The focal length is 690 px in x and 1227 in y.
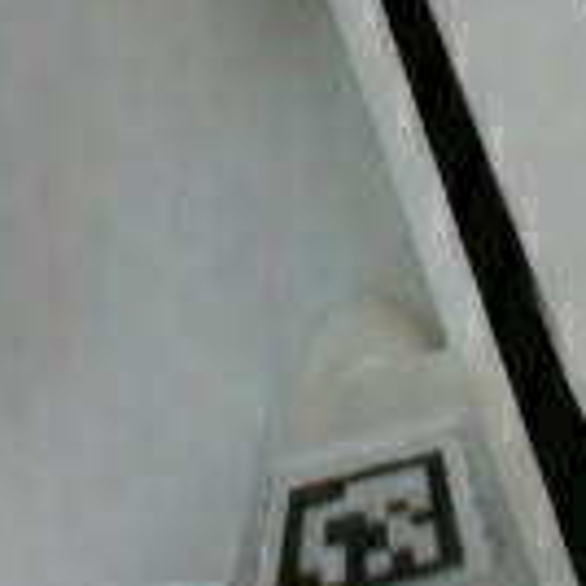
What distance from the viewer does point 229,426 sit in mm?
148

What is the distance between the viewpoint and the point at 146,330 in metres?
0.15

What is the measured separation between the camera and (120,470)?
0.494 feet

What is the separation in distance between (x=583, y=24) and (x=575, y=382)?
3.1cm

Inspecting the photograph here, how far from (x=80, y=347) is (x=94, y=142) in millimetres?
26

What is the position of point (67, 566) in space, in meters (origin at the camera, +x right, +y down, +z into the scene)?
(-0.045, 0.031, 0.142)

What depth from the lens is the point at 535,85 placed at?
104 mm

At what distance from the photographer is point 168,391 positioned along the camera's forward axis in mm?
151

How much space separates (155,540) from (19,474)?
0.03 metres

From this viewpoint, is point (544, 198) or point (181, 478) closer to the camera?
point (544, 198)

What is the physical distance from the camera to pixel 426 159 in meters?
0.11

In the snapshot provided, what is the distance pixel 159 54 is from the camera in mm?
141

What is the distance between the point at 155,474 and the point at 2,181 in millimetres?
47

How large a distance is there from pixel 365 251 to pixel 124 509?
0.06 metres

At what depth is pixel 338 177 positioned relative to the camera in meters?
0.14

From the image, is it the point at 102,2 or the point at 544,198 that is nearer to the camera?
the point at 544,198

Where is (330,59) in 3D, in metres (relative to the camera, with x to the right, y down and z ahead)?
(0.007, -0.026, 0.136)

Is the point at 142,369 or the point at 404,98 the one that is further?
the point at 142,369

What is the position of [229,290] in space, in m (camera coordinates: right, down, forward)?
(-0.013, 0.000, 0.146)

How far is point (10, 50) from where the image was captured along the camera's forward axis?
0.14 meters
